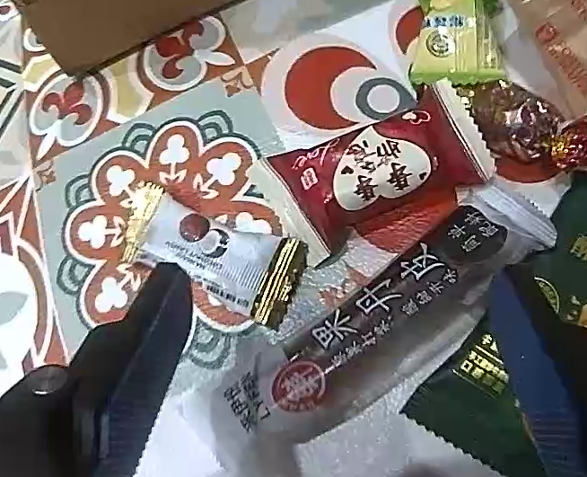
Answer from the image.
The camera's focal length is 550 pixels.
point column 355, row 19 range from camera - 191 millimeters
point column 420, row 206 range from camera - 159 millimeters
point column 346, row 425 range from camera - 142 millimeters
point column 56, row 254 range from camera - 178 millimeters
